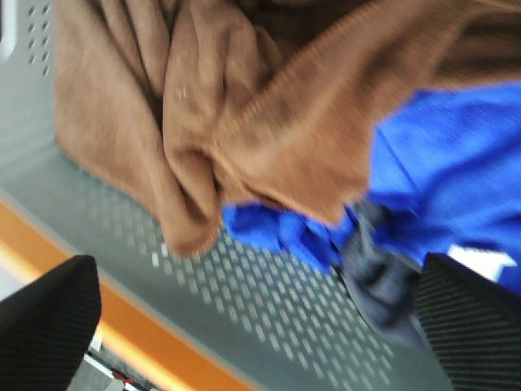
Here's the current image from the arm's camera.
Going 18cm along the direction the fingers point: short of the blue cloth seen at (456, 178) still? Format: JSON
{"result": false}
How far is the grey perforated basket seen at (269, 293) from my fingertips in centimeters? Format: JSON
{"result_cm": 17.2}
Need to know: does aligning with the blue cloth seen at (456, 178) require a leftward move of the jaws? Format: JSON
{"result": false}
